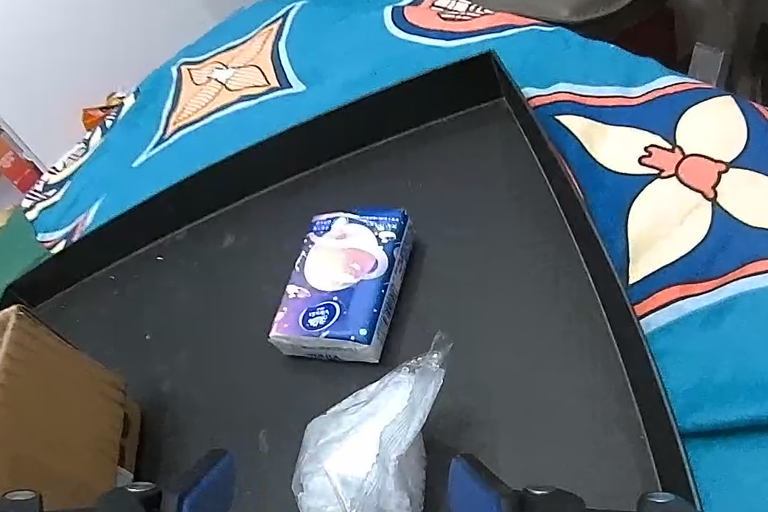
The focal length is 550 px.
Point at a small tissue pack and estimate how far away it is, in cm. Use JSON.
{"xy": [343, 294], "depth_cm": 22.4}
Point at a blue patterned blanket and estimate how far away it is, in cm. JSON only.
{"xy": [766, 257], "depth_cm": 17.1}
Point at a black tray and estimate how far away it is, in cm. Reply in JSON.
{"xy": [582, 228], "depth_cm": 19.5}
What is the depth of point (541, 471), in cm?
17.4
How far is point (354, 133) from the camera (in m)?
0.294
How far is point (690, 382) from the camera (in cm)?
16.6
